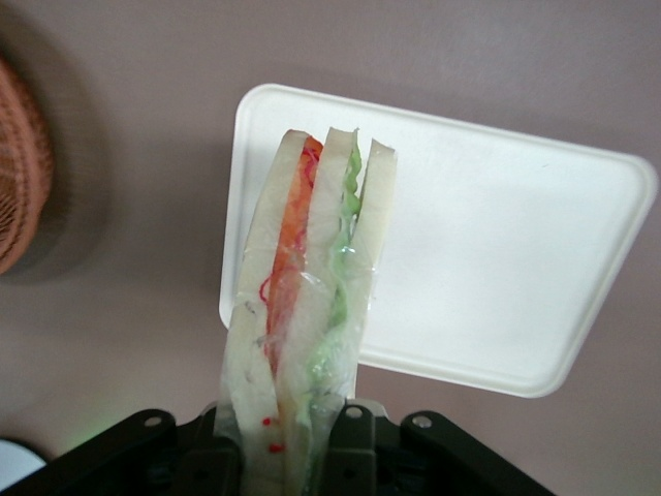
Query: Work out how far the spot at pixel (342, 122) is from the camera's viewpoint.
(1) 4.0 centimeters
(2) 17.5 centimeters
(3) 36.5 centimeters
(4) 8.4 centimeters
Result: 3
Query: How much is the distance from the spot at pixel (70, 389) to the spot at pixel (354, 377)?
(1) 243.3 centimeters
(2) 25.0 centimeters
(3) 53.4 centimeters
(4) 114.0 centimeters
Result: 3
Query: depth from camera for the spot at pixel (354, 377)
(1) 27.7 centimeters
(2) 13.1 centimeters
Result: 2
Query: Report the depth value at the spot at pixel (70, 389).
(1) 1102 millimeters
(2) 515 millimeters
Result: 2
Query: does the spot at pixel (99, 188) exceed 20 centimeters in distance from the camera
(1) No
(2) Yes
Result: 2
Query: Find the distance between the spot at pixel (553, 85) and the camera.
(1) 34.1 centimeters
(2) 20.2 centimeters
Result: 1
